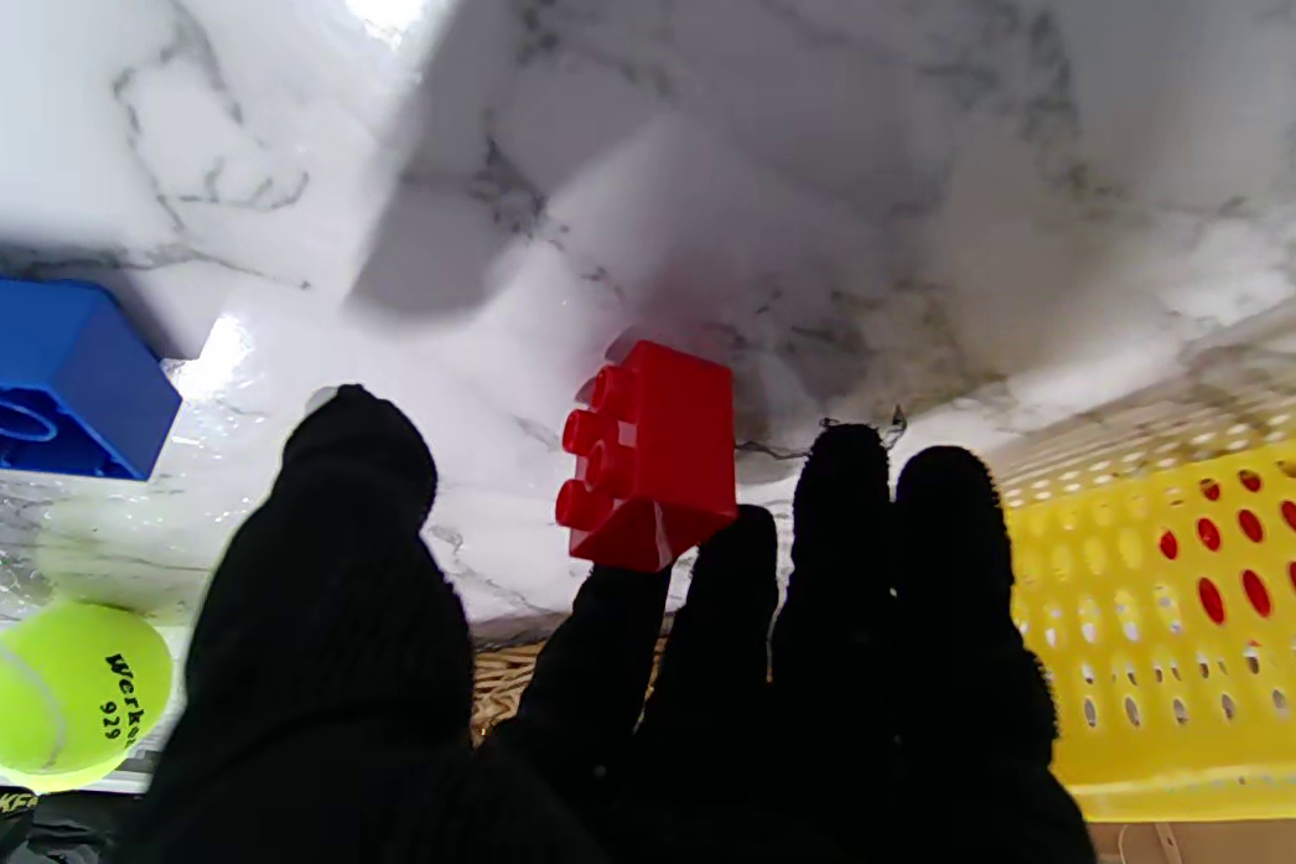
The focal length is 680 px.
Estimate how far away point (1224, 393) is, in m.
0.133
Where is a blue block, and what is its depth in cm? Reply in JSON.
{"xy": [19, 376], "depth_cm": 9.8}
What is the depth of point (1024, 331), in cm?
11.9
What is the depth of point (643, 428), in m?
0.113
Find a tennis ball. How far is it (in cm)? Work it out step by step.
Pixel: (67, 691)
Endpoints: (3, 632), (131, 748)
Span in the image = sqrt((131 - 3)^2 + (748 - 632)^2) = 173 px
True span: about 6.3 cm
Depth = focal length * true span / span in the image = 680 * 6.3 / 173 = 24.8 cm
